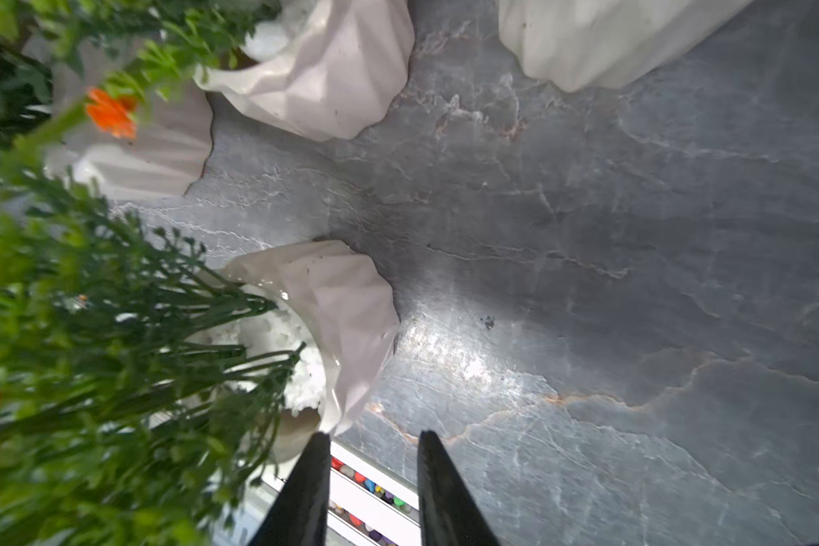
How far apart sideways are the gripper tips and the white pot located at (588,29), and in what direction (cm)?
6.8 centimetres to the right, approximately.
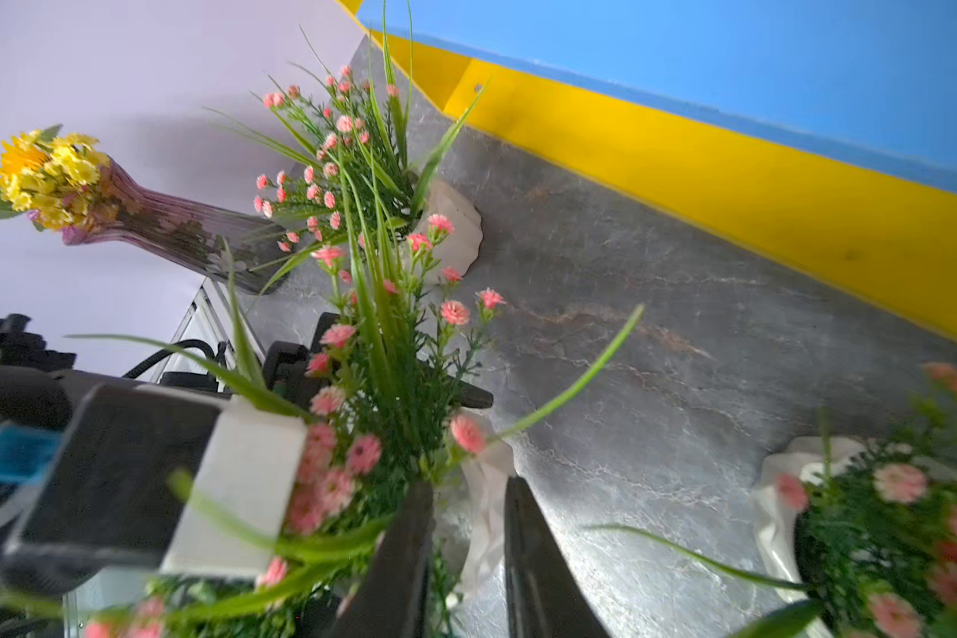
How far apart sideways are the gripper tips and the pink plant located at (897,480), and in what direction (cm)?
13.1 centimetres to the right, approximately.
